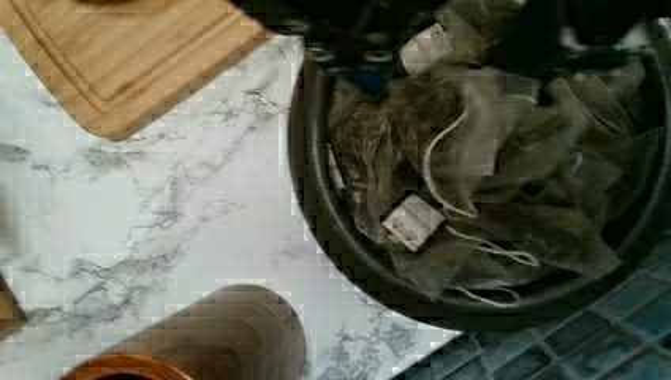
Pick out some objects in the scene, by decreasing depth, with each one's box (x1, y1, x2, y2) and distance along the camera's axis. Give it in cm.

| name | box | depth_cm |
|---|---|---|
| wooden cutting board | [0, 0, 267, 139] | 33.8 |
| black round bin | [290, 21, 671, 331] | 19.9 |
| used tea bag | [435, 0, 522, 66] | 18.3 |

